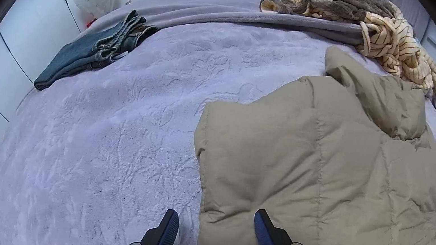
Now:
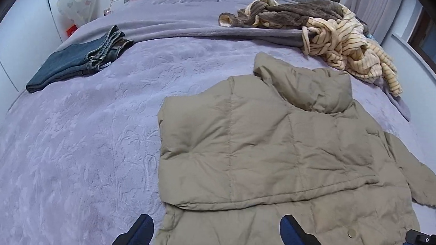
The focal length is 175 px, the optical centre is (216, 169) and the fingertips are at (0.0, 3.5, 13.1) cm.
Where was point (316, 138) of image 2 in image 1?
[408, 184]
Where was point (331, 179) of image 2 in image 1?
[413, 239]
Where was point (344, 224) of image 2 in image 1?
out of view
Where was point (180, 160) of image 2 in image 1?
[239, 228]
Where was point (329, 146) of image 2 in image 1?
[418, 195]
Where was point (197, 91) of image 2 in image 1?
[253, 94]
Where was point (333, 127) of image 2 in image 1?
[418, 164]
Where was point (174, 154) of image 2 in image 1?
[228, 215]
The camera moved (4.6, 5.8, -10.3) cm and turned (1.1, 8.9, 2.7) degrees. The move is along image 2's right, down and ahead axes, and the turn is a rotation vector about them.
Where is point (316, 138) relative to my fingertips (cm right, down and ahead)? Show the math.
Match in image 1: (408, 184)
Lens distortion: too large to triangulate
Estimated depth ≈ 24.0 cm
Right of the camera ≈ 15.8 cm
Down from the camera ≈ -4.8 cm
From the fingertips = (right, down, depth) − fingertips = (15.8, -4.8, 24.0) − (0.0, 3.5, 13.1) = (15.8, -8.3, 10.9) cm
Would the fingertips close on that exact spot? no
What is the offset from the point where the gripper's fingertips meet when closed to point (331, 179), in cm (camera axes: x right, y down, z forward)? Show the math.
Match in image 1: (413, 239)
Lens distortion: too large to triangulate
Estimated depth ≈ 22.0 cm
Right of the camera ≈ 17.1 cm
Down from the camera ≈ 1.5 cm
From the fingertips = (right, down, depth) − fingertips = (17.1, 1.5, 22.0) − (0.0, 3.5, 13.1) = (17.1, -2.0, 8.9) cm
Would the fingertips close on that exact spot? no
